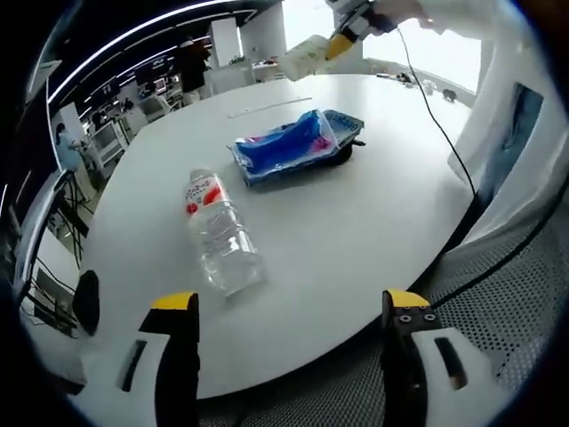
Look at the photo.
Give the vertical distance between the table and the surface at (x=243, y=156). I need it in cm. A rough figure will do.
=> 4 cm
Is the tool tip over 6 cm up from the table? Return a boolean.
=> False
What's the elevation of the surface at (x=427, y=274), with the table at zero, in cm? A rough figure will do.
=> 0 cm
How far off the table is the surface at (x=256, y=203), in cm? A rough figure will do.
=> 0 cm
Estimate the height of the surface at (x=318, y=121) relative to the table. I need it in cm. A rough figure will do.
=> 7 cm
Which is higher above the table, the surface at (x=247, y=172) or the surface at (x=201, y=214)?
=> The surface at (x=201, y=214)
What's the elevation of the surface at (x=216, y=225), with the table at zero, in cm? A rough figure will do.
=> 5 cm
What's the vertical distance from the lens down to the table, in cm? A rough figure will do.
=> 17 cm
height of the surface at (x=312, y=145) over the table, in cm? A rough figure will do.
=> 4 cm
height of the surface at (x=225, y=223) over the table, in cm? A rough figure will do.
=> 5 cm
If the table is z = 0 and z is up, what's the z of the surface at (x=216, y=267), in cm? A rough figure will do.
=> 3 cm
